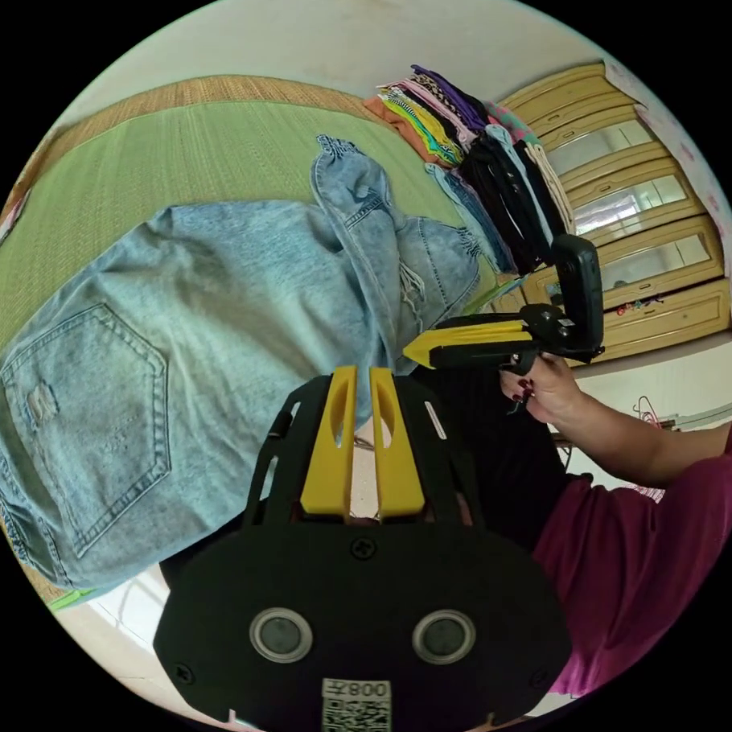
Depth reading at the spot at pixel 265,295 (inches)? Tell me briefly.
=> 13.0 in, roughly.
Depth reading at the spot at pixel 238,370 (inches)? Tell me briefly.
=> 10.9 in, roughly.
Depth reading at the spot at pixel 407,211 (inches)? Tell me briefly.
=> 25.2 in, roughly.
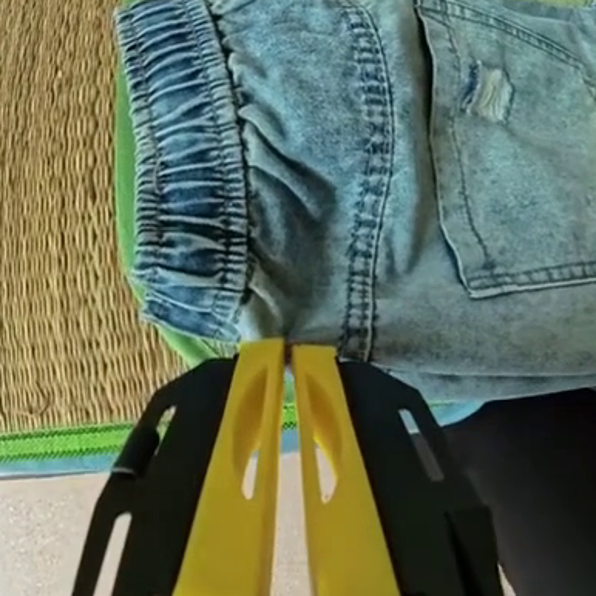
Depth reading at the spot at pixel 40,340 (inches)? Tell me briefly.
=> 12.1 in, roughly.
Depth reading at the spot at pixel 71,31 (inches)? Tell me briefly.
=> 14.3 in, roughly.
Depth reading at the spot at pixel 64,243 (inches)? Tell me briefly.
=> 12.9 in, roughly.
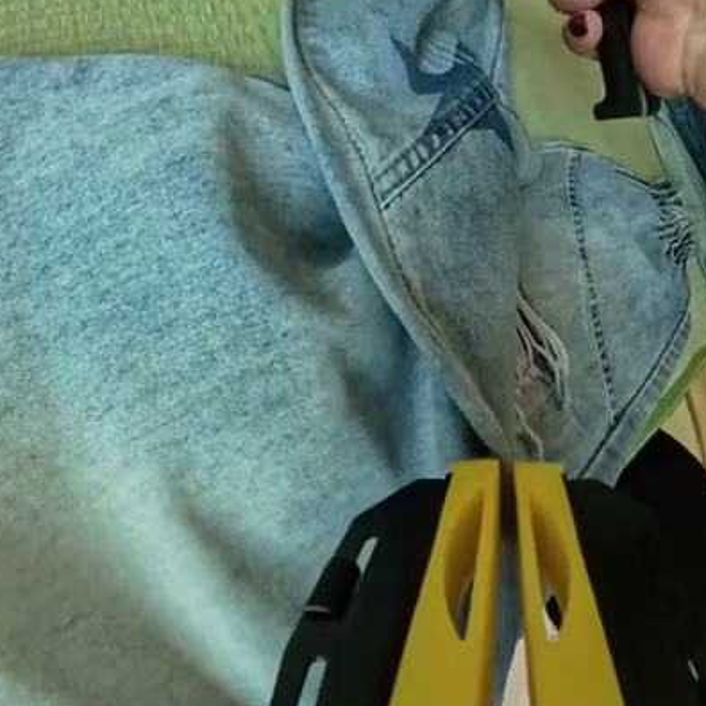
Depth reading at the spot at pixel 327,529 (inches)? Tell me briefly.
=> 9.8 in, roughly.
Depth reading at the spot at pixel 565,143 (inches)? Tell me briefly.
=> 22.8 in, roughly.
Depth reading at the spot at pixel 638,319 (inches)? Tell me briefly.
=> 21.2 in, roughly.
